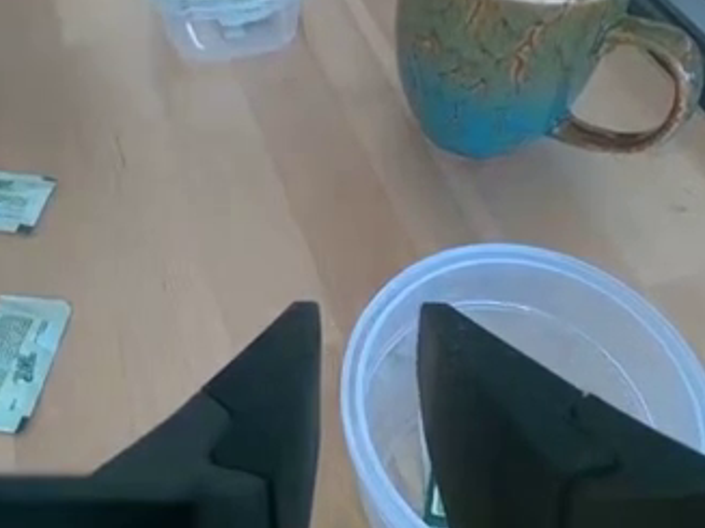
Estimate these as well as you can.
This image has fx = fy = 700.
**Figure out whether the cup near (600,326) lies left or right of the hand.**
Right!

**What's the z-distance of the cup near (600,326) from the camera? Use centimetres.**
About 22.8cm from the camera.

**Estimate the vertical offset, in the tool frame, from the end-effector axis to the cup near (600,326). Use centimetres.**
It's 5.5cm down.

